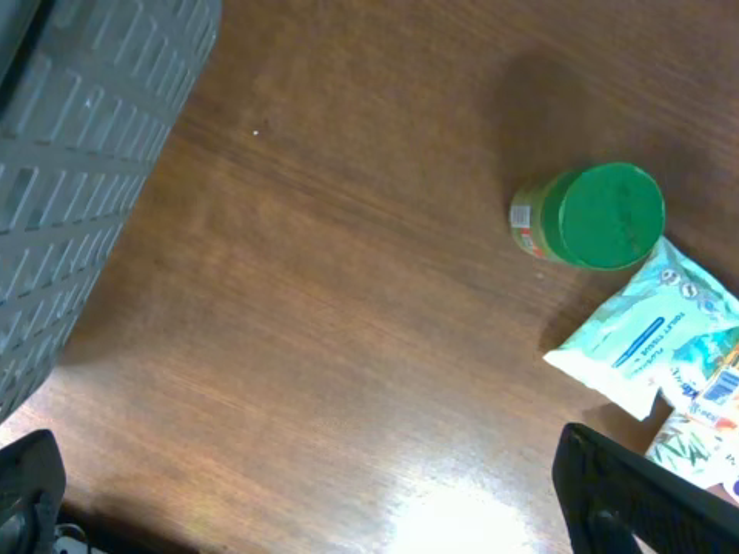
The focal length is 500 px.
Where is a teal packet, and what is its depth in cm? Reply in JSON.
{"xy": [675, 307], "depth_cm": 34.7}
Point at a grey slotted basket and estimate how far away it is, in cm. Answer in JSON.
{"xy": [14, 197], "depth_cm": 17.5}
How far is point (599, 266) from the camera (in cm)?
30.8
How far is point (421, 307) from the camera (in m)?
0.395
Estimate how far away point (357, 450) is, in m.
0.412
